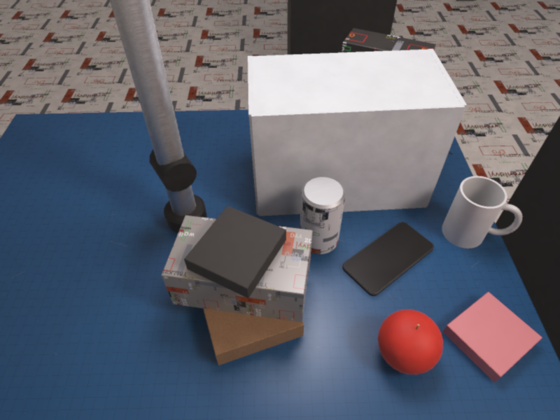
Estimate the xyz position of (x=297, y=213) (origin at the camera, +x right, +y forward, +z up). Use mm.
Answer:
(31, 753, -6)

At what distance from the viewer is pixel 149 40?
19.10 inches

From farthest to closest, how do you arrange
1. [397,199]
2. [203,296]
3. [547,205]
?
[547,205] → [397,199] → [203,296]

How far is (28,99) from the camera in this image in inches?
90.97

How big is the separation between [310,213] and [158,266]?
0.27m

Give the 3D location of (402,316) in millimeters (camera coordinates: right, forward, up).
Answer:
(159, 544, -139)

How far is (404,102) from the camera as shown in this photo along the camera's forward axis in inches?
23.90

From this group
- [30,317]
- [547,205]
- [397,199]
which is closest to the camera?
[30,317]

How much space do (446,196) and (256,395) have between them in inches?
19.46

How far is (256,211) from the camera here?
74.8 cm

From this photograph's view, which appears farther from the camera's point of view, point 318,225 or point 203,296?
point 318,225

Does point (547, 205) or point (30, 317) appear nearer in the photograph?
point (30, 317)

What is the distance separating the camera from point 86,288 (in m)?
0.66

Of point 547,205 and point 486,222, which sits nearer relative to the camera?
point 486,222

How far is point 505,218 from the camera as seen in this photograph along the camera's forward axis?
1.27 meters

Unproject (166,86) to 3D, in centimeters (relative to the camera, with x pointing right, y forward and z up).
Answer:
(-14.7, 54.1, 16.0)

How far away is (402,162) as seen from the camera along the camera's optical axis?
675mm

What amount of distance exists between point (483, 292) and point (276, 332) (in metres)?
0.33

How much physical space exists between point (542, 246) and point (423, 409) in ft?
2.51

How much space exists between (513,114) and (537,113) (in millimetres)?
132

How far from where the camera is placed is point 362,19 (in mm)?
1978

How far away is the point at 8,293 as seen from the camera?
653 mm

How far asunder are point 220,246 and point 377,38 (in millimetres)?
504
